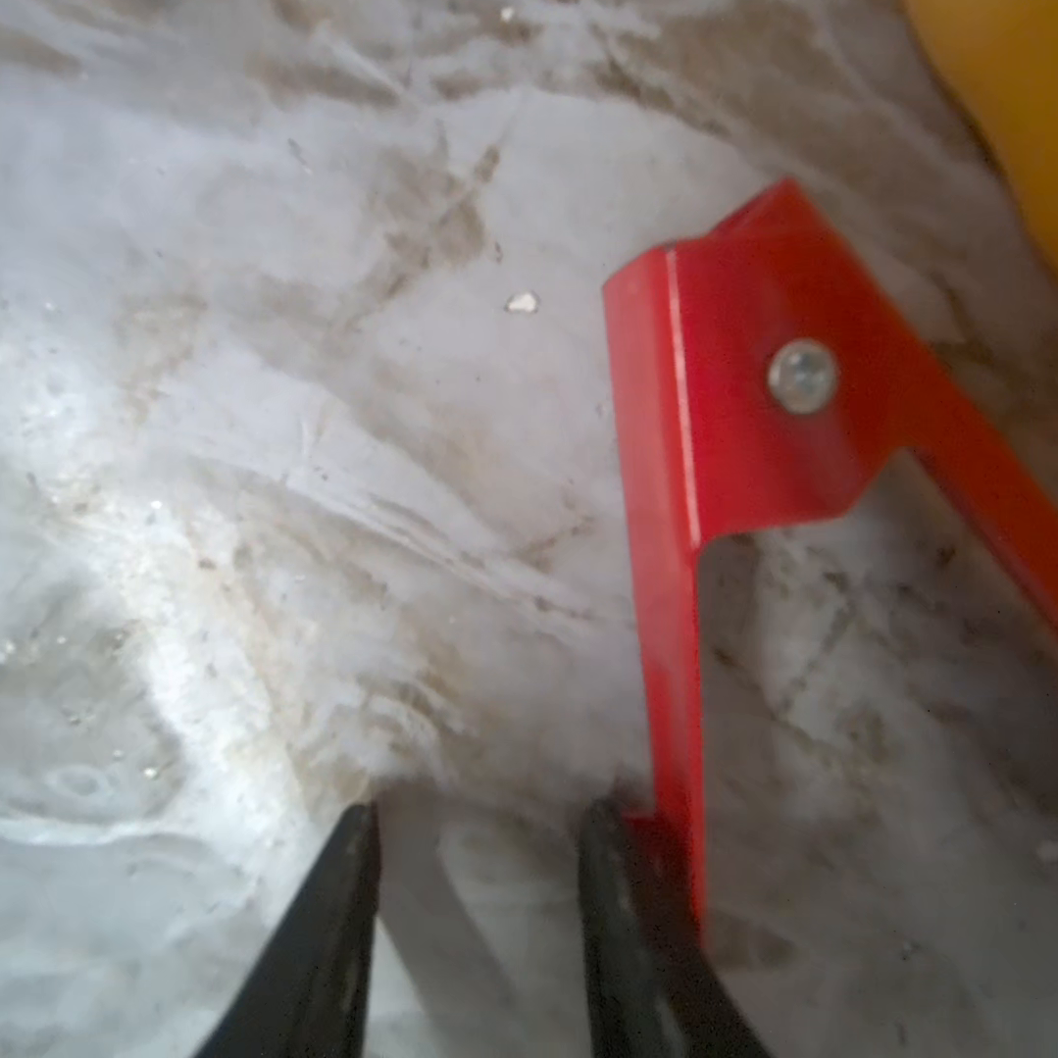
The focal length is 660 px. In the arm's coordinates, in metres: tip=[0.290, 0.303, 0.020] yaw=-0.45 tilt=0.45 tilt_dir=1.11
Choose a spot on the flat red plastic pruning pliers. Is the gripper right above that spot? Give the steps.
Flat red plastic pruning pliers: at (757, 412)
Spot straight below the gripper: (487, 836)
Error right in the image ≈ 0.026 m
Error up in the image ≈ 0.056 m
Image right, in the arm's axes = (cos(yaw), sin(yaw)) = (cos(-0.45), sin(-0.45)) = (0.900, -0.435)
Image up, in the arm's axes = (-sin(yaw), cos(yaw)) = (0.435, 0.900)
Move = error right · image right + error up · image up = 0.026 · (0.900, -0.435) + 0.056 · (0.435, 0.900) = (0.048, 0.039) m
Target = tip + move = (0.290, 0.303) + (0.048, 0.039) = (0.338, 0.342) m
Length of the move = √(0.048² + 0.039²) = 0.062 m
Lined up (within 0.02 m)? 0.062 ≥ 0.02, so no
